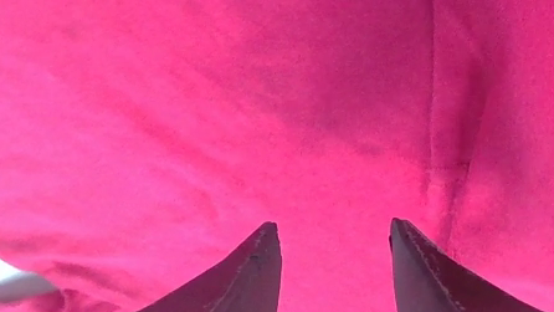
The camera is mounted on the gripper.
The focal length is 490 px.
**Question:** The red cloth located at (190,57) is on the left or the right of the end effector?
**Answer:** left

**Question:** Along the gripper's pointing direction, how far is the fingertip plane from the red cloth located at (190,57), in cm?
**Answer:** 4.1 cm

